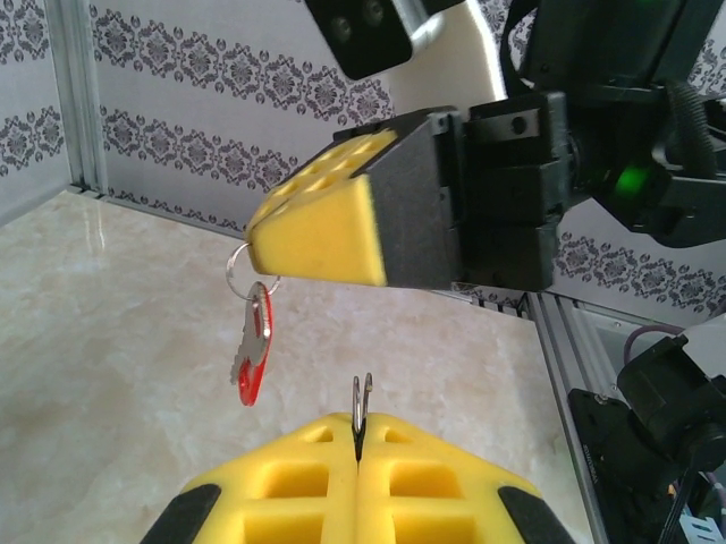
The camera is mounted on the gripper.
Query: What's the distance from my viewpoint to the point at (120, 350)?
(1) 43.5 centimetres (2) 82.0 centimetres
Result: (1) 43.5 centimetres
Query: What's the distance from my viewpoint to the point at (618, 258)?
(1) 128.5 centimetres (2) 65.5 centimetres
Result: (2) 65.5 centimetres
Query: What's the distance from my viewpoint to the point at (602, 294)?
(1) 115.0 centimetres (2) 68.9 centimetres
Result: (2) 68.9 centimetres
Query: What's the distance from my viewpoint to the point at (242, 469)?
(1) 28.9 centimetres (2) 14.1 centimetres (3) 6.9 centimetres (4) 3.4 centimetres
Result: (3) 6.9 centimetres
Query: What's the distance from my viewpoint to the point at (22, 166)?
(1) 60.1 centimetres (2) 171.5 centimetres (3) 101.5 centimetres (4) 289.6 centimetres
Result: (1) 60.1 centimetres
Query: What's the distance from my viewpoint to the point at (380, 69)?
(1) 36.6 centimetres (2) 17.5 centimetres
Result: (2) 17.5 centimetres
